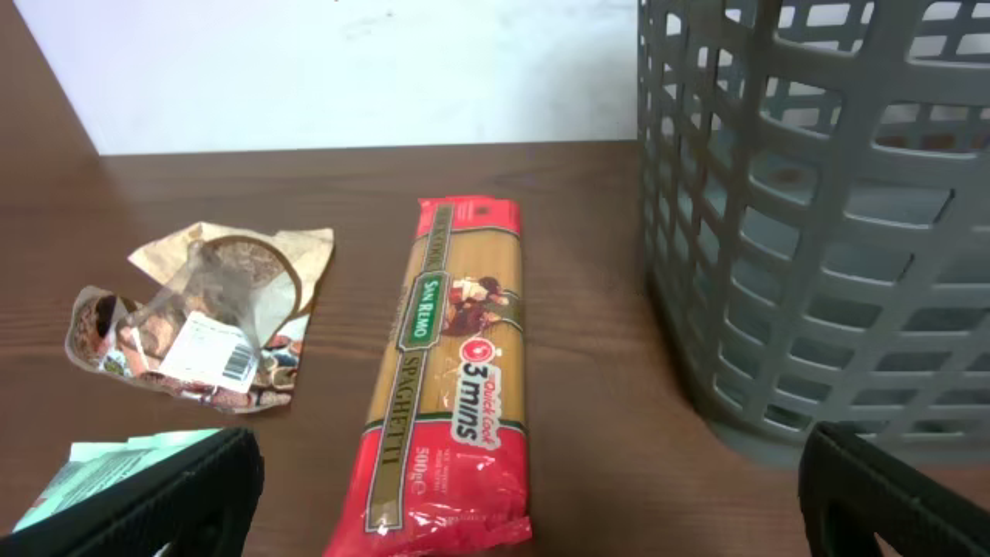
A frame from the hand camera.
Q: remaining TCP advance to the white label at (211, 358)?
A: 18.2 centimetres
Q: Along the approach axis, how far is the spaghetti packet at (438, 492) ahead of the jaws?
A: 8.9 centimetres
Q: Side offset from my fingertips to the spaghetti packet at (438, 492)?
A: Left by 2.7 centimetres
